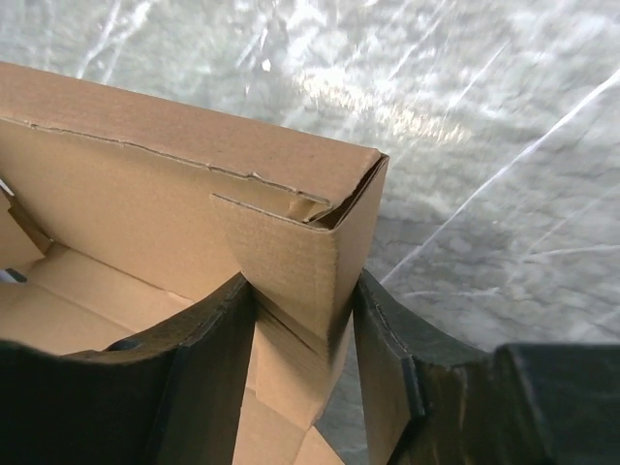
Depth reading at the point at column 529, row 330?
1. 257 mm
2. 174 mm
2.
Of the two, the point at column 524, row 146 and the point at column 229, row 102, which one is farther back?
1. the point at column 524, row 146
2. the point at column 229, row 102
2.
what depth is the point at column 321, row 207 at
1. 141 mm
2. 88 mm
2.
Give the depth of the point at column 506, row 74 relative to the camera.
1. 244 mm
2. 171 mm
2.
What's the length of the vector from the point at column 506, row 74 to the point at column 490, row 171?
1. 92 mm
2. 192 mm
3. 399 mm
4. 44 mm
4.
